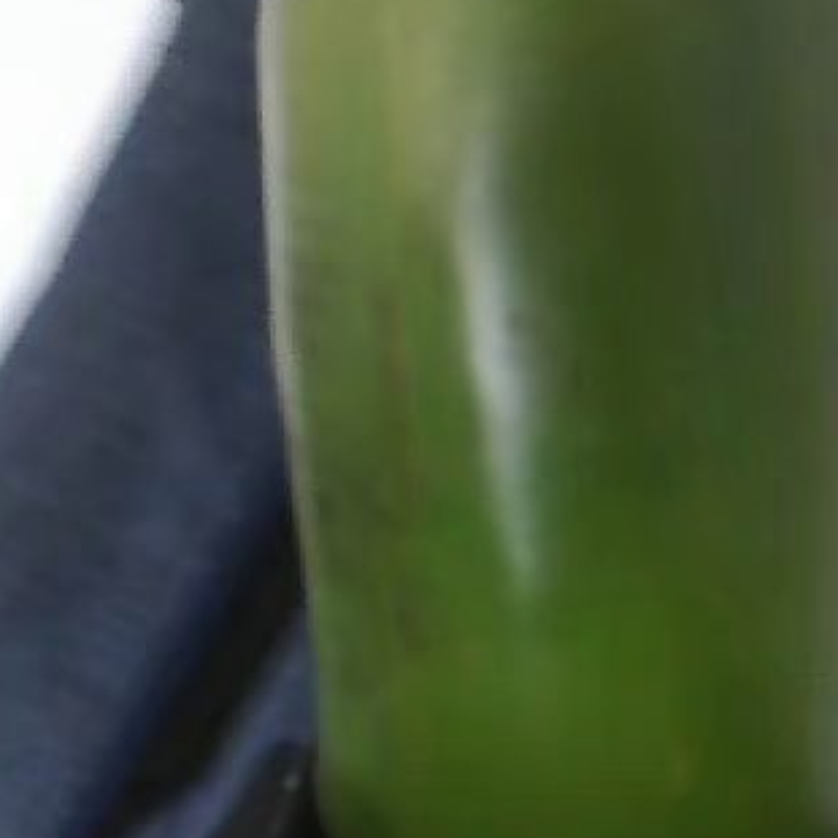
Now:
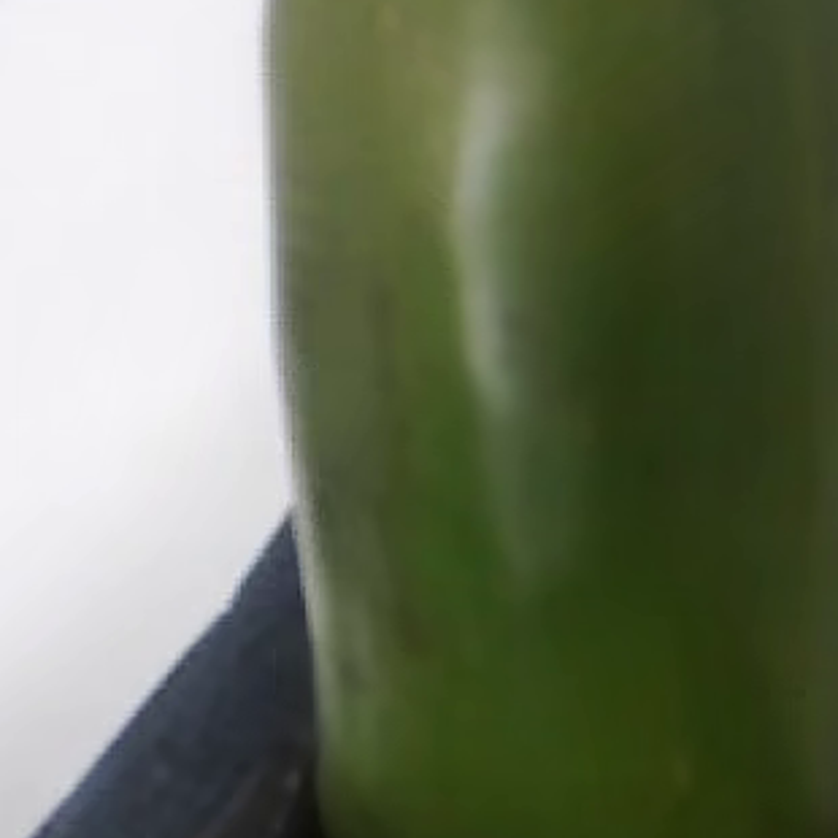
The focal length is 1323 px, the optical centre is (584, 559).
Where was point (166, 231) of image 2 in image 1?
[14, 61]
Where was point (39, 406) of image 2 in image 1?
out of view
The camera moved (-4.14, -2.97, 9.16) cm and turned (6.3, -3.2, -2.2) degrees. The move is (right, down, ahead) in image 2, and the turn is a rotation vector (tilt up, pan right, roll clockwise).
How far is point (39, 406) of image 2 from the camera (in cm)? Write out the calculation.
Same point in image 1: out of view, so can't triangulate
Estimated depth ≈ 45.1 cm
